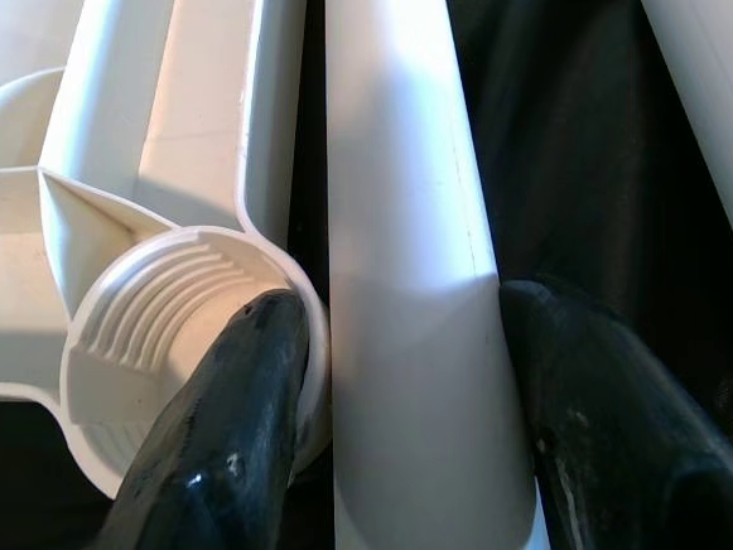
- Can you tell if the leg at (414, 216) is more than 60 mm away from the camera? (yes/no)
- yes
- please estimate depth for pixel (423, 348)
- 87 mm
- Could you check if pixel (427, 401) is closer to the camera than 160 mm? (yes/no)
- yes
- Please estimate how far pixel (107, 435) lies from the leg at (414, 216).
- 71 mm
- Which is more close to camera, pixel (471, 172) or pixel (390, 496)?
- pixel (390, 496)
